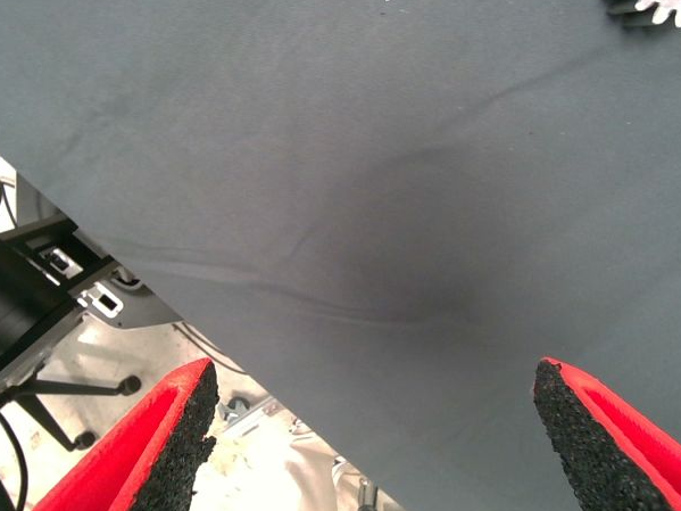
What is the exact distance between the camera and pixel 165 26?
19.9 centimetres

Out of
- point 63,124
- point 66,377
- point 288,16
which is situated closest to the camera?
point 288,16

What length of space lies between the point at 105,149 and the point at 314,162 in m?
0.110

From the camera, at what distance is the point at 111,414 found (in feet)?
5.228

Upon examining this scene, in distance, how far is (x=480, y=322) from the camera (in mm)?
242

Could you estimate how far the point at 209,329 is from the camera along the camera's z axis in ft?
0.874

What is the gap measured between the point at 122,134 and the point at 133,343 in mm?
1396

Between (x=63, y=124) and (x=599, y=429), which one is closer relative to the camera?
(x=599, y=429)

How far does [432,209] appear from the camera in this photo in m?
0.219

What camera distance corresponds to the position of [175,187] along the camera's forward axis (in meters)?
0.230

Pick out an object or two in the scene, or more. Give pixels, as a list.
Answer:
- gear (648,2)

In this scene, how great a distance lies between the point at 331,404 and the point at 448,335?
0.295 ft

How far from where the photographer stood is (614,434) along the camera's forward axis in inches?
2.80

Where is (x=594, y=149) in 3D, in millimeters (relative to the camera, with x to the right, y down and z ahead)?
(114, -48, 198)

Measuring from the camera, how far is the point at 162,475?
68mm

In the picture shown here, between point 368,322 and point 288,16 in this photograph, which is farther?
point 368,322

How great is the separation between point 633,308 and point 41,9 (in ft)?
1.066

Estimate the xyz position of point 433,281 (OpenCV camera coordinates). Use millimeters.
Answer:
(50, 14, 235)
